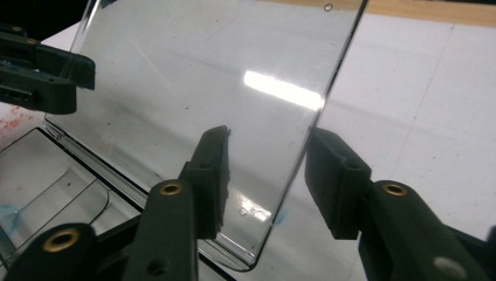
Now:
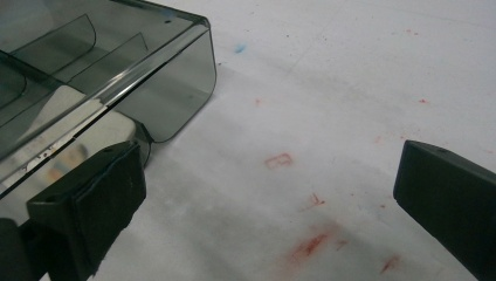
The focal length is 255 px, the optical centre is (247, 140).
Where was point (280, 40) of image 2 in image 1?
hidden
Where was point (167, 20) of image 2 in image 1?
hidden
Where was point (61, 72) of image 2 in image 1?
hidden
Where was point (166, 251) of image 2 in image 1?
out of view
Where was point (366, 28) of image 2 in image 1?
[452, 178]
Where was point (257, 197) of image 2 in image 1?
out of view
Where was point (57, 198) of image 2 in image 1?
on the gripper
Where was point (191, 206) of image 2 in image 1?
out of view
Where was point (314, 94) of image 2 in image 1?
out of view
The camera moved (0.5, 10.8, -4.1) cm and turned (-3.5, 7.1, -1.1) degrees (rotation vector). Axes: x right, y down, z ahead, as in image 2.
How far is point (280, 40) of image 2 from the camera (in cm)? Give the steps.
Match in image 1: hidden, so can't triangulate
Depth ~ 20.4 cm
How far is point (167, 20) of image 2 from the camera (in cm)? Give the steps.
Match in image 1: hidden, so can't triangulate
Depth ~ 14.2 cm
